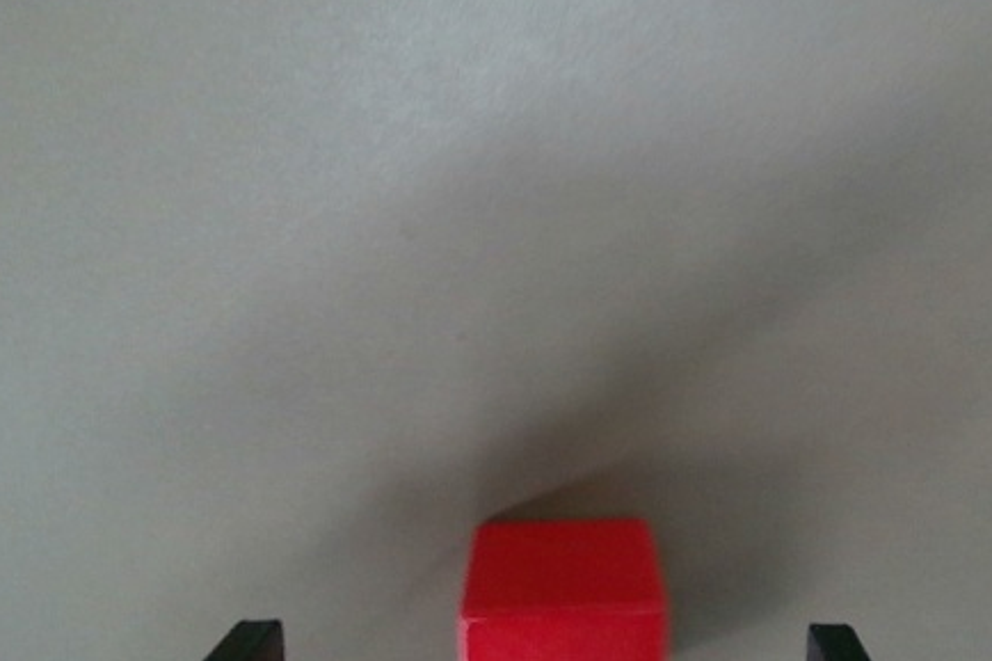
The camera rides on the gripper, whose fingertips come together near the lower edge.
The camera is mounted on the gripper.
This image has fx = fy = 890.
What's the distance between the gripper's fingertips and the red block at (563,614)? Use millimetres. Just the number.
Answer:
37
